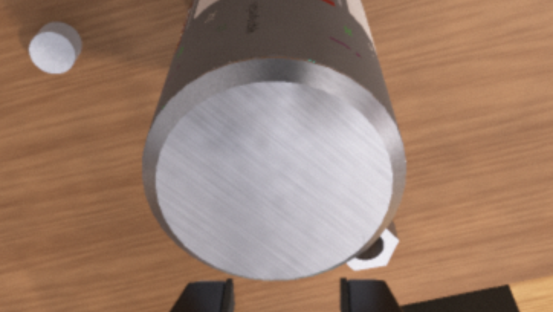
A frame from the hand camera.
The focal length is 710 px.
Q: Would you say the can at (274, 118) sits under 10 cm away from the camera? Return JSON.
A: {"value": false}
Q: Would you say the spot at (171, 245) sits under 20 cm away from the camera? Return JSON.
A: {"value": false}
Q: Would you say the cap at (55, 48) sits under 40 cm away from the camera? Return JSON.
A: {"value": true}
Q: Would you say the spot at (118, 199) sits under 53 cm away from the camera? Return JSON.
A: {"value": true}
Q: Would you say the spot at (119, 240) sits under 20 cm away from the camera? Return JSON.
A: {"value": false}
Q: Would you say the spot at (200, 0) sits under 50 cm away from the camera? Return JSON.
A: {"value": true}
